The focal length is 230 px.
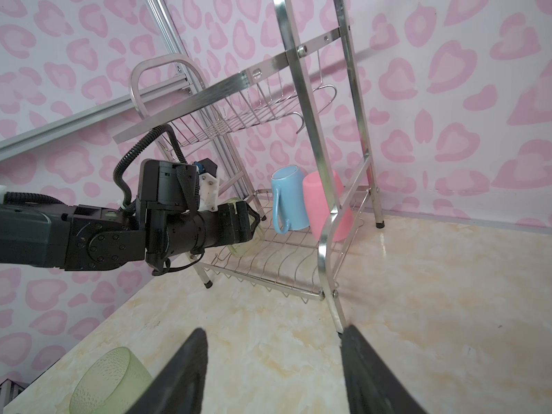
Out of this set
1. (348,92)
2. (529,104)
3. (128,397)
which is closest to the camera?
(128,397)

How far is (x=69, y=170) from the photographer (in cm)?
54.6

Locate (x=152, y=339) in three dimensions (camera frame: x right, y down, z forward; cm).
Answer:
(-24.2, 24.3, 44.5)

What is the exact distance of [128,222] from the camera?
284 mm

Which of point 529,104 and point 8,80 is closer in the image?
point 529,104

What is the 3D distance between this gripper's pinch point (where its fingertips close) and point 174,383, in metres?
0.039

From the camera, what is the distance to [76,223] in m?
0.243

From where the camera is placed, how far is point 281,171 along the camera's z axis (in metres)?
0.470

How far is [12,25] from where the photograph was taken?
46.2cm

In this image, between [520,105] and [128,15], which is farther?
[128,15]

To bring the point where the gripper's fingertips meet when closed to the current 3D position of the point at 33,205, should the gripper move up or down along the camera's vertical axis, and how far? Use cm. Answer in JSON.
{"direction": "up", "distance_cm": 5.2}

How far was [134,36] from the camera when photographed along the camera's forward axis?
610 mm

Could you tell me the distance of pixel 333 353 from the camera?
31.4cm

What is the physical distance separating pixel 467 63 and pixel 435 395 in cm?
39.7

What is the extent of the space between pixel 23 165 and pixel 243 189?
0.573m

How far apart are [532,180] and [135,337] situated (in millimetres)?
737

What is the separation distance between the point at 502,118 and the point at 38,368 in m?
1.032

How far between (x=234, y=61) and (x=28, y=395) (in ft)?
2.652

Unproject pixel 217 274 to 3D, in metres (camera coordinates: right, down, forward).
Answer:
(-0.137, 0.147, 0.534)

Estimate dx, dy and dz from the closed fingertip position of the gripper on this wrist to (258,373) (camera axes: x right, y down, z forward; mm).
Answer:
(-22, 170, 233)

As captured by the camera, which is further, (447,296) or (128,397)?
(447,296)

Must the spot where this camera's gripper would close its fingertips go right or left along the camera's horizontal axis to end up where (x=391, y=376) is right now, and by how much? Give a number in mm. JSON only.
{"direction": "right", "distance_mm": 36}

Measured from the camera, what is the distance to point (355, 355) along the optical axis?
0.252 feet

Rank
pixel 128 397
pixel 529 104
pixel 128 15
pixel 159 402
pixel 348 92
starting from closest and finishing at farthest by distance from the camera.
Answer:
pixel 159 402 < pixel 128 397 < pixel 529 104 < pixel 348 92 < pixel 128 15

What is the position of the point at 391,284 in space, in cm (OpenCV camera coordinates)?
(17.9, 11.2, 36.4)

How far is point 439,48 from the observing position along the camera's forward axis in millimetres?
341

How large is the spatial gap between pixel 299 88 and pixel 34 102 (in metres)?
0.623
